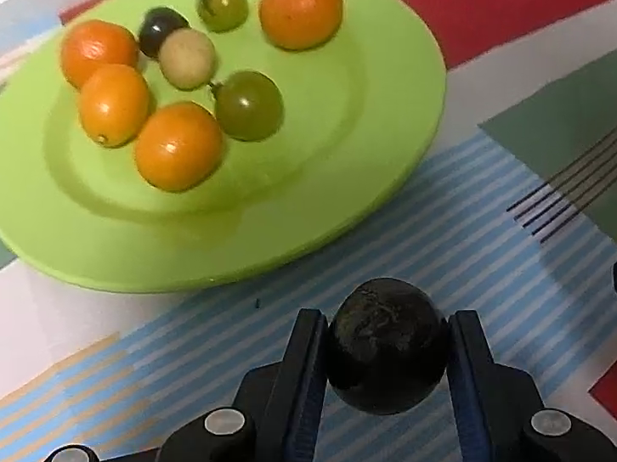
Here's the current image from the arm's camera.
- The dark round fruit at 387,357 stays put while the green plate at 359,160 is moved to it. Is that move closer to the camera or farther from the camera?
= closer
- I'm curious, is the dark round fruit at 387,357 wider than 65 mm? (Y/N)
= N
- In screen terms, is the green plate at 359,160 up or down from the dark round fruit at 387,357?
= up
